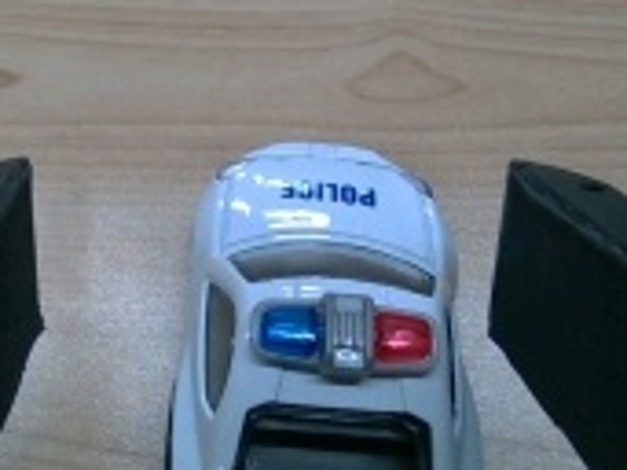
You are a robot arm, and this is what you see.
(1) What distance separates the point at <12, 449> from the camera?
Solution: 12.2 cm
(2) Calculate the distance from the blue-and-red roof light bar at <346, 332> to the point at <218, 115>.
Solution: 6.4 cm
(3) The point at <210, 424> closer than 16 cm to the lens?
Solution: yes
